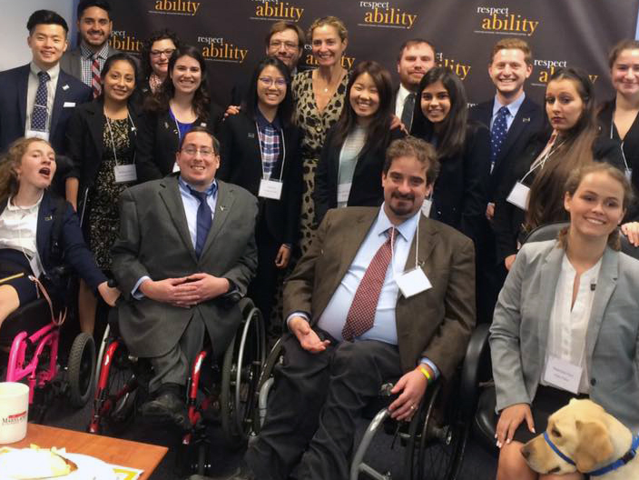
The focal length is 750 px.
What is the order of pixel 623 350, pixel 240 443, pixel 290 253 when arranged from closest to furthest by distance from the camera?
pixel 623 350 < pixel 240 443 < pixel 290 253

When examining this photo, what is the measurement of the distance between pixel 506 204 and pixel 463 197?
195mm

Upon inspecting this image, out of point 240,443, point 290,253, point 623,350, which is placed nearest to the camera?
point 623,350

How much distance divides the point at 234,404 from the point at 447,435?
79 centimetres

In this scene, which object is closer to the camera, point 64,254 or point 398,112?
point 64,254

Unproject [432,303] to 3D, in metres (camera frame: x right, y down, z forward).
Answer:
(0.39, 0.22, 2.61)

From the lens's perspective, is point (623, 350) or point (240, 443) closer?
point (623, 350)

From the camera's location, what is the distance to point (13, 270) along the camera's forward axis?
304cm

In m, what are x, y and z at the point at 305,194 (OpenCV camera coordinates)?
(-0.07, -0.23, 3.70)

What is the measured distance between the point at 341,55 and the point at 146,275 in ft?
5.30

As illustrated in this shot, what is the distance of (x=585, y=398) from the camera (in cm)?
228

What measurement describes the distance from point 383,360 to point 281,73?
1646mm

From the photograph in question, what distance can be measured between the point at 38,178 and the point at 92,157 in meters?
0.59

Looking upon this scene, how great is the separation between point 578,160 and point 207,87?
1874mm

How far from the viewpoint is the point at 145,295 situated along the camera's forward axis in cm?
286

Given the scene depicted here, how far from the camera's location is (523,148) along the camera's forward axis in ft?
10.8

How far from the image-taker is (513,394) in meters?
2.29

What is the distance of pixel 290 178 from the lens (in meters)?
3.68

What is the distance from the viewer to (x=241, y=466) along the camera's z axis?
2636mm

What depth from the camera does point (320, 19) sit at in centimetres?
378

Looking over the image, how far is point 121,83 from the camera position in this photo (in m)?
3.73

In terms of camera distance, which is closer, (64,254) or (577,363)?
(577,363)

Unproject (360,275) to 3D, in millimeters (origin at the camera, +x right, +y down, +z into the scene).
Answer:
(151, 131, 2732)
